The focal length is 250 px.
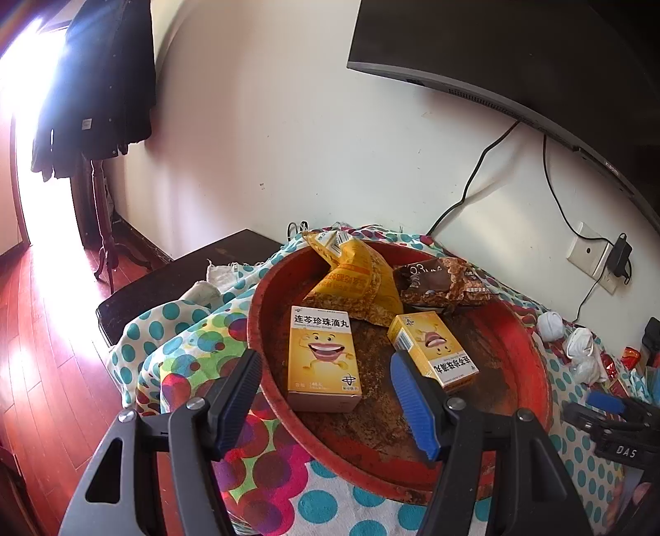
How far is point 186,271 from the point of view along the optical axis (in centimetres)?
50.6

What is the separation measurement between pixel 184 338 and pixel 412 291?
0.764 feet

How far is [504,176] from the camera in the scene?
34.8 cm

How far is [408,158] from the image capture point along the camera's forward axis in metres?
0.432

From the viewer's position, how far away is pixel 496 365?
24.0cm

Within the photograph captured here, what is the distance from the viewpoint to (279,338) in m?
0.225

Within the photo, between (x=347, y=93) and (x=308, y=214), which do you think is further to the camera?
(x=308, y=214)

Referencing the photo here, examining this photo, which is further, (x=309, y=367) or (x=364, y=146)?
(x=364, y=146)

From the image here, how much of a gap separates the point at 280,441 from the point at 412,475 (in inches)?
3.88

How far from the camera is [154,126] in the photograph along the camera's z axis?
790mm

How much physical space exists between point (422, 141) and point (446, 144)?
47 millimetres

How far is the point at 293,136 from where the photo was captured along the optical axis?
53.0 centimetres

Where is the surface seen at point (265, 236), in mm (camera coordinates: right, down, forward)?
(-172, -137, 703)

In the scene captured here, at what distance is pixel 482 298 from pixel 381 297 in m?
0.116

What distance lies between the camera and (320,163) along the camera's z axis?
1.747ft

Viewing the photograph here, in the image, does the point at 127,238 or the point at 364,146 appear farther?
the point at 127,238

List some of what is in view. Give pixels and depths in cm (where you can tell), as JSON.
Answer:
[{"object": "dark television", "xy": [495, 54]}, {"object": "brown snack packet", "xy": [441, 280], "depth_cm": 25.9}, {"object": "black cable", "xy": [476, 169]}, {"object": "round red tray", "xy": [532, 351], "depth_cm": 22.2}, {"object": "crumpled yellow snack bag", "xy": [354, 280], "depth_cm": 23.6}, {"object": "yellow medicine box", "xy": [323, 358], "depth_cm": 17.8}]

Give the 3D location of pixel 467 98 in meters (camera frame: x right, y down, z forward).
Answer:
(0.240, -0.315, 0.290)
